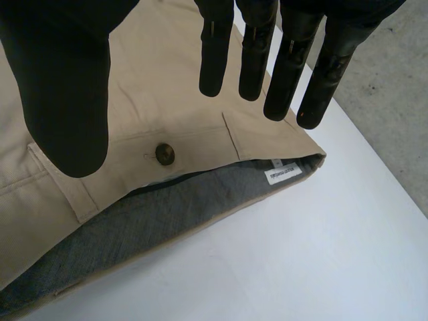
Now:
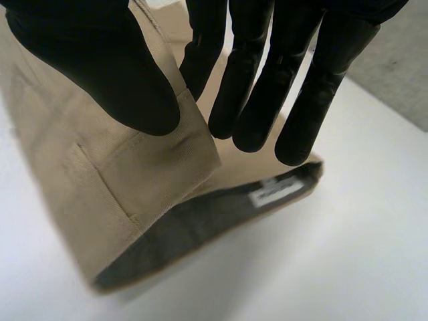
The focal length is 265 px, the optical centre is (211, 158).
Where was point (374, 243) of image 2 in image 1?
[326, 275]
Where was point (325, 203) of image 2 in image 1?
[288, 228]
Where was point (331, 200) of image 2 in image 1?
[294, 225]
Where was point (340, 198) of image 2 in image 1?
[303, 223]
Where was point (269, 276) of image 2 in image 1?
[220, 310]
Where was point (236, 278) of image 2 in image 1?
[184, 312]
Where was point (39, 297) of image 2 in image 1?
out of view
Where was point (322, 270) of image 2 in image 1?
[274, 304]
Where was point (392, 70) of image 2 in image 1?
[369, 94]
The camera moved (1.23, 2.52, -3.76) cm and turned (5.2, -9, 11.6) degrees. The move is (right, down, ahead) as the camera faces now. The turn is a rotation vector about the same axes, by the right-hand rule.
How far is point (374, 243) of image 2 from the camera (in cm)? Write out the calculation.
In image 1: (326, 275)
Lens distortion: small
Without the rotation = (326, 275) rotated by (-5.2, 9, -11.6) degrees = (414, 284)
Shift in y = 284 - 243 = 41 px
Pixels from centre = 284 - 158 = 126 px
Depth = (focal length * move down - pixels from centre * move ahead) / shift = (265 * 2.52 - 126 * (-3.76)) / 41 = (667.8 - (-473.76)) / 41 = 1141.56 / 41 = 27.8 cm
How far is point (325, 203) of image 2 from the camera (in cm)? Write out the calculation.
In image 1: (288, 228)
Lens distortion: small
Without the rotation = (288, 228) rotated by (-5.2, 9, -11.6) degrees = (355, 237)
Shift in y = 237 - 203 = 34 px
Pixels from centre = 237 - 158 = 79 px
Depth = (focal length * move down - pixels from centre * move ahead) / shift = (265 * 2.52 - 79 * (-3.76)) / 34 = (667.8 - (-297.04)) / 34 = 964.84 / 34 = 28.4 cm
